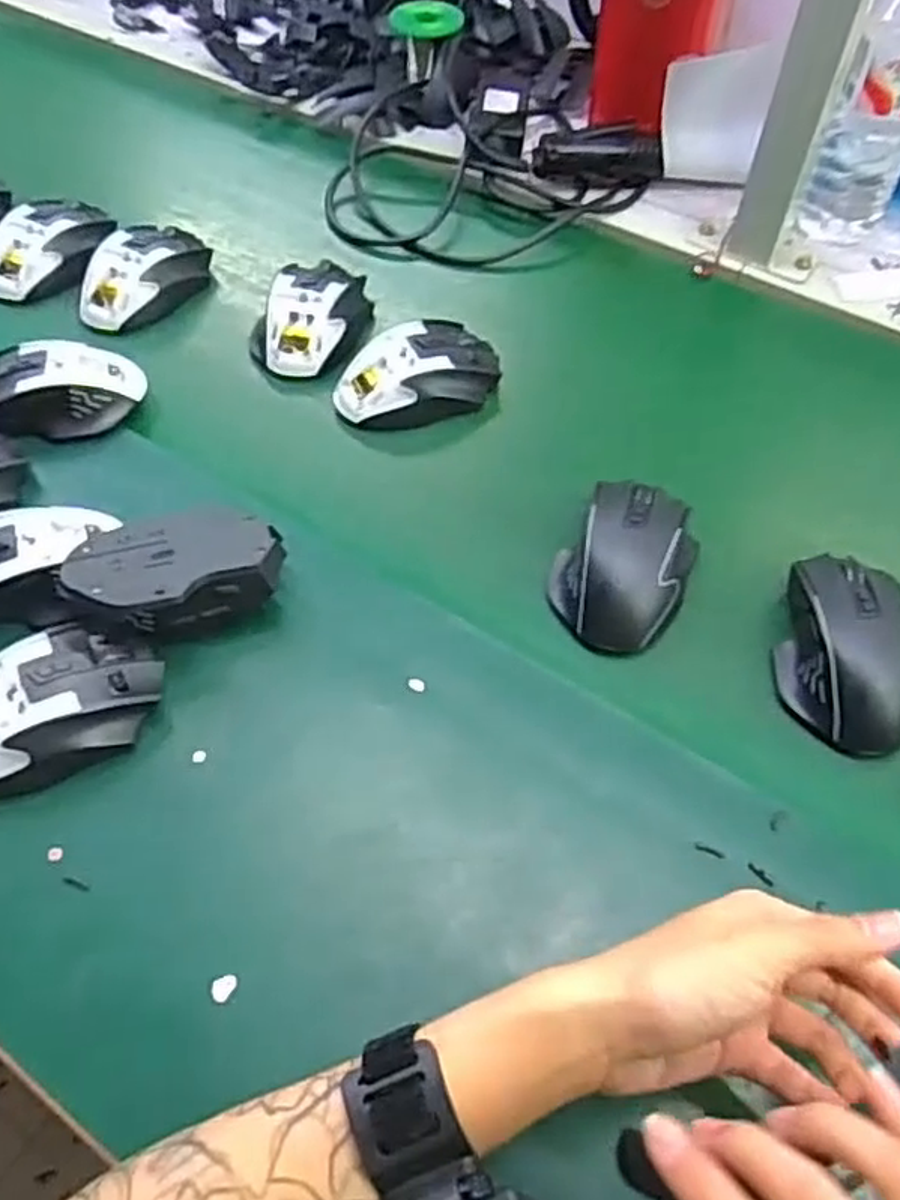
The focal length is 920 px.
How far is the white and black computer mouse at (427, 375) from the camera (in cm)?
63.6
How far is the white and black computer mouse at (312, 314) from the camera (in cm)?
67.3
